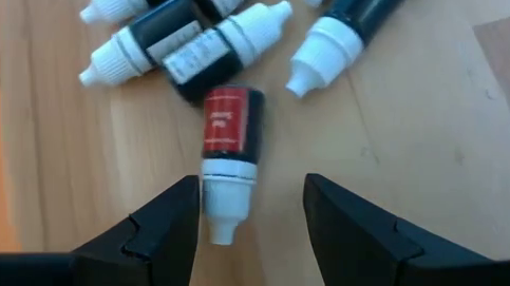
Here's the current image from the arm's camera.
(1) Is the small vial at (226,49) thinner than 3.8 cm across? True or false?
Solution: True.
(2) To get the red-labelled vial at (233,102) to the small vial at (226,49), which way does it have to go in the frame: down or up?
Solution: Up.
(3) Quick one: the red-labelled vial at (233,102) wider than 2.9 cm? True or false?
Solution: False.
